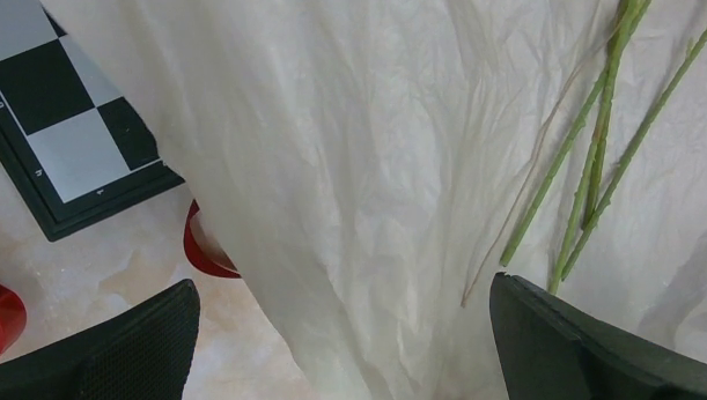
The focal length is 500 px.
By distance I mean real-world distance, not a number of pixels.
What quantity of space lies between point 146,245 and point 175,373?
0.560 ft

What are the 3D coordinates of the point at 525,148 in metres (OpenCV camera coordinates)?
(0.115, -0.034, 0.337)

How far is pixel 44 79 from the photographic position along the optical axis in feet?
0.790

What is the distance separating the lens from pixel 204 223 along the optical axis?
272 millimetres

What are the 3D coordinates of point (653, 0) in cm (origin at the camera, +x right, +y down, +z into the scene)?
(20.8, -13.8, 35.2)

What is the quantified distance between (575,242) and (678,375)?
0.296m

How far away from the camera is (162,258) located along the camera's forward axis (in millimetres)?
282

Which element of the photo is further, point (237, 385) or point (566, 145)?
point (566, 145)

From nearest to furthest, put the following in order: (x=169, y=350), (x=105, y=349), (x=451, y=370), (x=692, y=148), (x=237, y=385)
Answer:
(x=105, y=349) → (x=169, y=350) → (x=237, y=385) → (x=451, y=370) → (x=692, y=148)

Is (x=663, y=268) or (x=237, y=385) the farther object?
(x=663, y=268)

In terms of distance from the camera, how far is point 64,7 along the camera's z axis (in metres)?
0.234

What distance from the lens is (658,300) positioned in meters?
0.380

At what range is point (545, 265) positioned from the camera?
34.8cm

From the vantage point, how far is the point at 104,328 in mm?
102

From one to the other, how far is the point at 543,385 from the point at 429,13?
229mm

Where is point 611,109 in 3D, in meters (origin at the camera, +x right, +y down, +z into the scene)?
(0.178, -0.062, 0.347)

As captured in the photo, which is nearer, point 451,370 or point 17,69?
point 17,69

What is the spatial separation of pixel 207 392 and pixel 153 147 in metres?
0.149

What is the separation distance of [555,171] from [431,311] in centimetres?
12.7

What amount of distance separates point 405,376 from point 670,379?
262 mm

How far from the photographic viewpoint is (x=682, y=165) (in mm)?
371

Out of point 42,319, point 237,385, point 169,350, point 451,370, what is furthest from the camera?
point 451,370

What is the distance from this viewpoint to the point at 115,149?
9.92 inches
